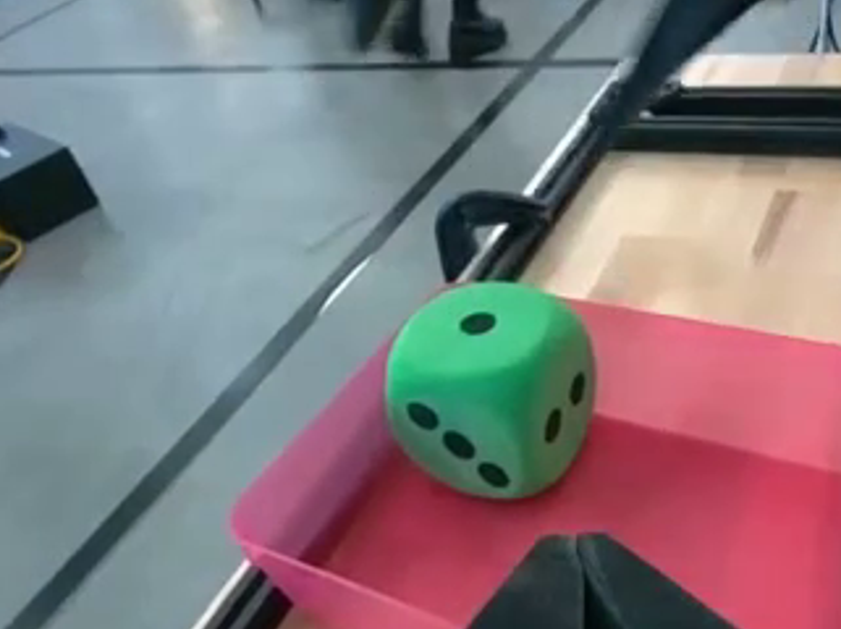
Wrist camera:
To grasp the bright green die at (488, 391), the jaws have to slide left.
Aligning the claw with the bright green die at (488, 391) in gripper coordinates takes 2 centimeters left and 6 centimeters down.
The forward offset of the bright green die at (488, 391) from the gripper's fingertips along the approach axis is 26 centimeters.
